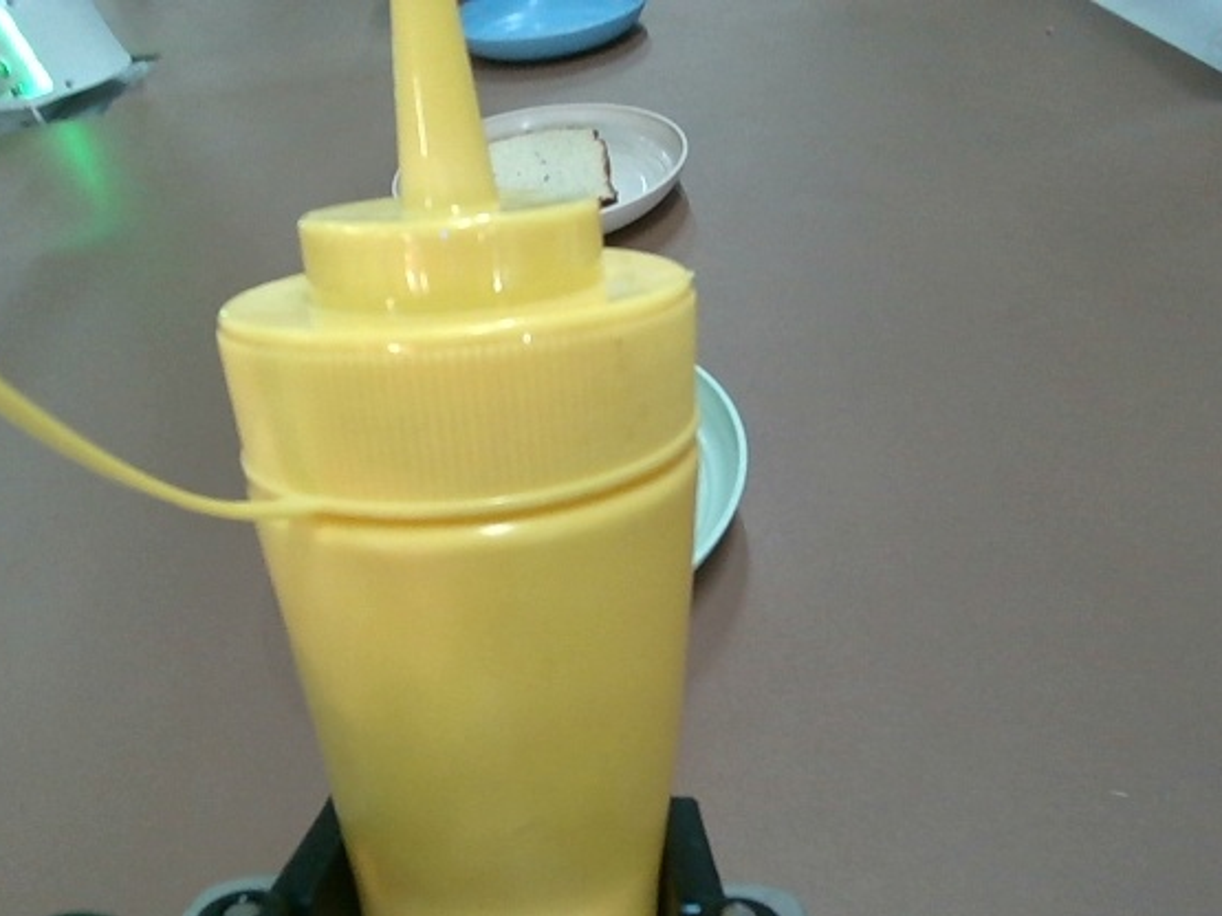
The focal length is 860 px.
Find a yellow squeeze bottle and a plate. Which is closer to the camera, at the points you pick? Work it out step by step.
Yellow squeeze bottle: pixel (470, 375), depth ≈ 7.9 cm
Plate: pixel (718, 423), depth ≈ 36.1 cm
Depths: 7.9 < 36.1
Closer to the camera: yellow squeeze bottle
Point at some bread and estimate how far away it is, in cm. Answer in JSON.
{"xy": [558, 164], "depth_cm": 57.9}
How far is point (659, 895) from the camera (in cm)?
13.8
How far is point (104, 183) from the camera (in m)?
0.713
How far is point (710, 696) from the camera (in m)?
0.289
